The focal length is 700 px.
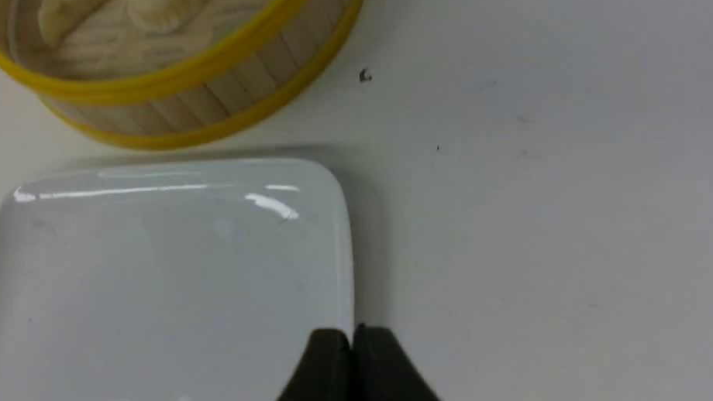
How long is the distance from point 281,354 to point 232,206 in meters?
0.099

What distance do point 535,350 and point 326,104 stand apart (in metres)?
0.196

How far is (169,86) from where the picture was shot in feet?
1.304

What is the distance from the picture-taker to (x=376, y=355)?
0.103 metres

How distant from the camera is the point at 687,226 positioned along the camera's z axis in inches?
14.30

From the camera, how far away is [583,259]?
0.368 m

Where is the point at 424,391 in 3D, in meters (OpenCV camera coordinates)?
(0.009, 0.025, 0.093)

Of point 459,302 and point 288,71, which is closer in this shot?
point 459,302

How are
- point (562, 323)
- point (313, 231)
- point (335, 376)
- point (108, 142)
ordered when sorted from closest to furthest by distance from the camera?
point (335, 376)
point (562, 323)
point (313, 231)
point (108, 142)

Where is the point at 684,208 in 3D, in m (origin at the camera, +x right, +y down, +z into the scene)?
(0.167, 0.004, 0.367)

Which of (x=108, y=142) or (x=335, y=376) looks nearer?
(x=335, y=376)

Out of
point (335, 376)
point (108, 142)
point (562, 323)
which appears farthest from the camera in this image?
point (108, 142)

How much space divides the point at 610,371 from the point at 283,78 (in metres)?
0.247

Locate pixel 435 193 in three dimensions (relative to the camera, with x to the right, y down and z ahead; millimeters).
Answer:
(45, -4, 403)

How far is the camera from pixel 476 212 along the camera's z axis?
392 millimetres

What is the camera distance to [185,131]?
0.443 m

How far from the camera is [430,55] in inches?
17.39

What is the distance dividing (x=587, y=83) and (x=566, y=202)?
0.244 feet

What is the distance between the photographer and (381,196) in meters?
0.410

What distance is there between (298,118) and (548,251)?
174mm

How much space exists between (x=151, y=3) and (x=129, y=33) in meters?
0.030

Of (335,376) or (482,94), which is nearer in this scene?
(335,376)

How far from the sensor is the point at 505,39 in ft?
1.422
